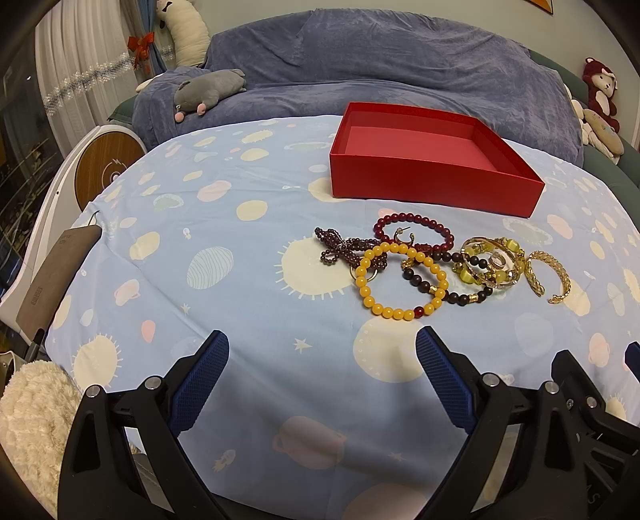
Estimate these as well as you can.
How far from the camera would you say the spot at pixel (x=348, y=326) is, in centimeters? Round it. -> 16 centimeters
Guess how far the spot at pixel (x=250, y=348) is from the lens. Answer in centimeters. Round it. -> 15 centimeters
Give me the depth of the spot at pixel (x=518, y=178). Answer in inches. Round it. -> 7 inches
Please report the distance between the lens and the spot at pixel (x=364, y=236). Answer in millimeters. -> 210 millimeters
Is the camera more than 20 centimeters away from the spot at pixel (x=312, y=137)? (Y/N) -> Y
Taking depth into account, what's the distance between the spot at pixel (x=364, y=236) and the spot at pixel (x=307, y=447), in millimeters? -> 166 millimeters
